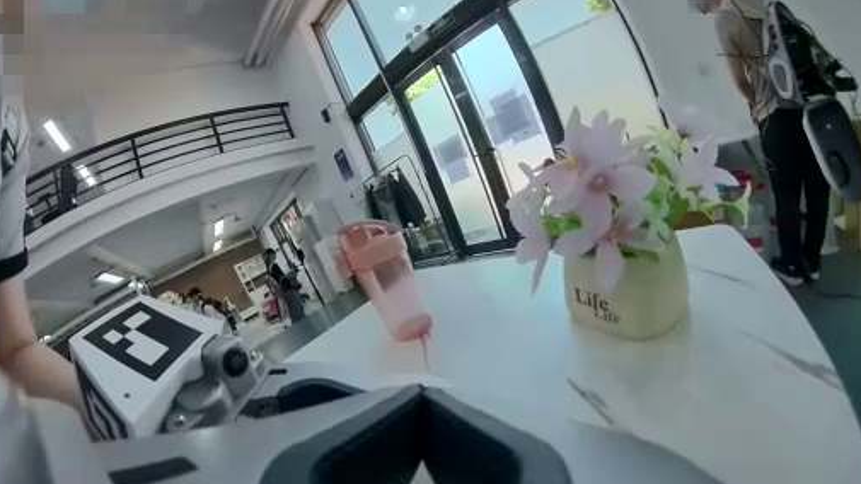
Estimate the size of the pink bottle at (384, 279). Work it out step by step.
Real size ≈ 16.6 cm
Opposite edges: (365, 223), (405, 339)
Size in the image = √((405 - 365)² + (339 - 223)²) = 123 px
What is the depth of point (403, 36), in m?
2.366
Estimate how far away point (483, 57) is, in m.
2.063
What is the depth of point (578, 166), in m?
0.148
